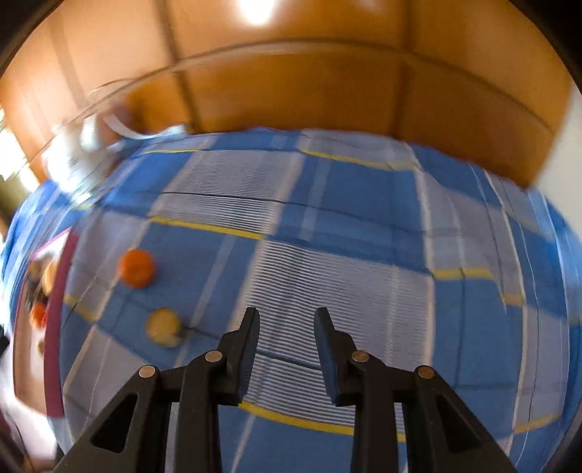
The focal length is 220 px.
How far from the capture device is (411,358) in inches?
5.94

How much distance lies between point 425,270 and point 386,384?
0.172 m

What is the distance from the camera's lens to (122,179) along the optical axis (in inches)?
12.64

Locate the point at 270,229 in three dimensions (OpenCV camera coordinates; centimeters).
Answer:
(-1.6, -2.6, 23.2)

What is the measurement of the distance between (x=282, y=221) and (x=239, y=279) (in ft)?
0.250

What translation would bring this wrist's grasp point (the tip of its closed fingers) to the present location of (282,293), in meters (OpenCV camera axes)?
(-0.005, -0.002, 0.067)

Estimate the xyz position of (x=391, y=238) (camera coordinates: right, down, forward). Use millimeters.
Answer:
(110, -17, 215)

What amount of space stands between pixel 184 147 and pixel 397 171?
0.362 meters

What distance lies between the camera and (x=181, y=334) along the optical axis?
180 mm

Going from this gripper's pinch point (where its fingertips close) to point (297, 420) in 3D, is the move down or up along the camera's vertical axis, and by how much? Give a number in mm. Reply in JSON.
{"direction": "down", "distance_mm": 89}

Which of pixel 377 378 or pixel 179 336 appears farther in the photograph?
pixel 179 336

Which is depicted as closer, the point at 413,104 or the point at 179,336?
the point at 179,336

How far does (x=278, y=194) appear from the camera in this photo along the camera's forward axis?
25.7 centimetres

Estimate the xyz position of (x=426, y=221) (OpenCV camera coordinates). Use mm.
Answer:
(160, -37, 217)

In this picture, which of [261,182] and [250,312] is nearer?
[250,312]

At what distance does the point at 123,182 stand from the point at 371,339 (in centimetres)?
44.5

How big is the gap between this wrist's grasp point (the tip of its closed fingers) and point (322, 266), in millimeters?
87

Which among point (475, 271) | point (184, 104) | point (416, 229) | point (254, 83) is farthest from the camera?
point (184, 104)

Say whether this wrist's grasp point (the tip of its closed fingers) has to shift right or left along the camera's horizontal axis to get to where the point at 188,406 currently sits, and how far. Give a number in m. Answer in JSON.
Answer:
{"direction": "left", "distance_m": 0.031}

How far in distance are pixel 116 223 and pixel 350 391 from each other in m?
0.355

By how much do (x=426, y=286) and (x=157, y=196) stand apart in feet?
1.180

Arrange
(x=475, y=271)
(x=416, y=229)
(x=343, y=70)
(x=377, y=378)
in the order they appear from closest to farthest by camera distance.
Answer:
(x=377, y=378), (x=475, y=271), (x=416, y=229), (x=343, y=70)

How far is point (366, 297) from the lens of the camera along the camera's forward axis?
186 millimetres

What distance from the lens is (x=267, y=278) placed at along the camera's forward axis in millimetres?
205

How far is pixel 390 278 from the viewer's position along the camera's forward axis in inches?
7.60

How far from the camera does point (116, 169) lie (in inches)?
14.44

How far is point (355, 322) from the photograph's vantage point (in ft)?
0.575
